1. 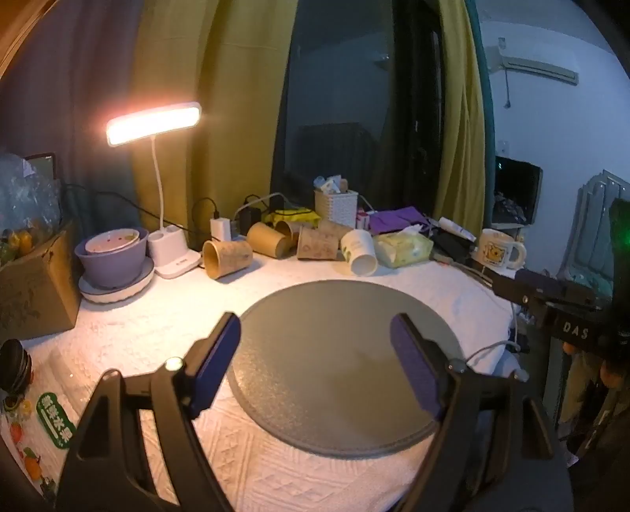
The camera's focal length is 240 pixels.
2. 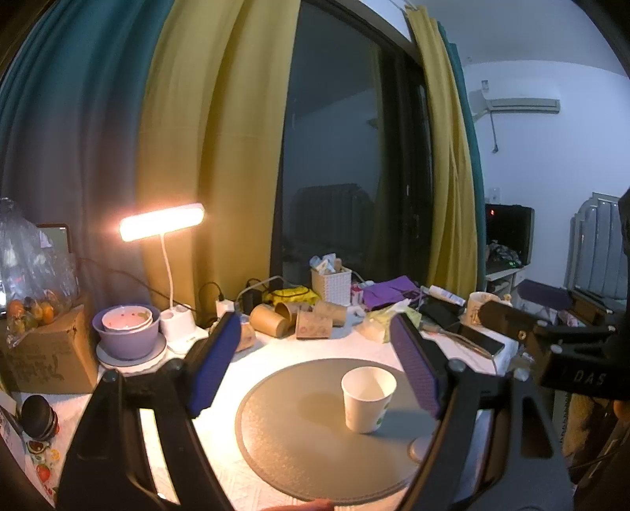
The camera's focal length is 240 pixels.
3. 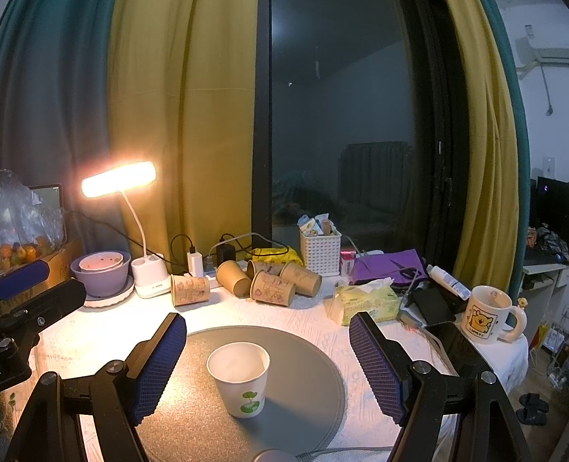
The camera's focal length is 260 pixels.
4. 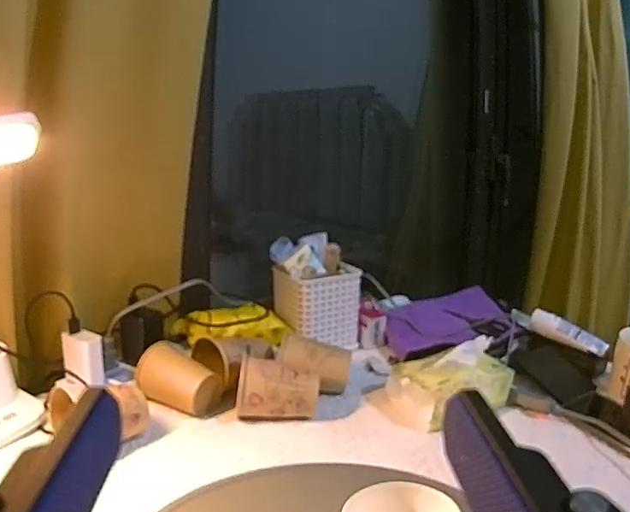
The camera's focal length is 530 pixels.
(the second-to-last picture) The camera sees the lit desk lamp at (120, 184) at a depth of 42 cm.
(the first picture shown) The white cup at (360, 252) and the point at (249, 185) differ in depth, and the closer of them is the white cup at (360, 252).
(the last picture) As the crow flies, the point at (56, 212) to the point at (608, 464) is 64 cm.
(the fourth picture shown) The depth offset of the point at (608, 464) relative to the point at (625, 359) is -11 cm.
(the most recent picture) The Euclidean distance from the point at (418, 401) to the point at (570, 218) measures 85 cm.
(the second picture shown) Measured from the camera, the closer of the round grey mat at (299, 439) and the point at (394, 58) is the round grey mat at (299, 439).
